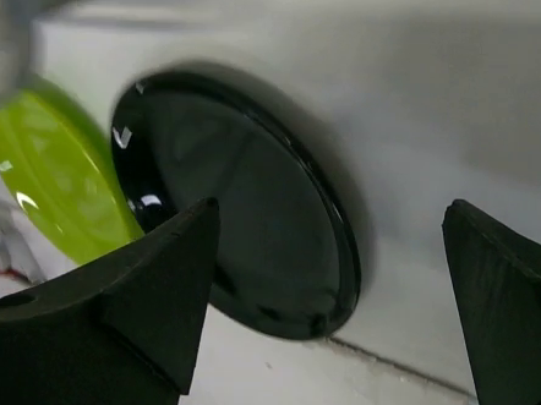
Prompt: gripper too close to the lime green plate near x=47, y=147. which way should it move sideways, left or right?
Response: right

Prompt: If the black plate near x=191, y=138 marks the destination, how far should the lime green plate near x=47, y=147 travel left/right, up/down and forward/back as the camera sees it?
Response: right 12.4cm, up 0.6cm, back 9.0cm

